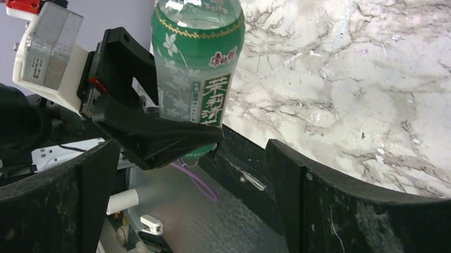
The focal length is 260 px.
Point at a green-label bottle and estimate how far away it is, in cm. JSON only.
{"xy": [197, 19], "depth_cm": 15.3}
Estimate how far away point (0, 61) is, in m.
0.577
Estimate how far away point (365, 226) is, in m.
0.062
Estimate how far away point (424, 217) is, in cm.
4.7
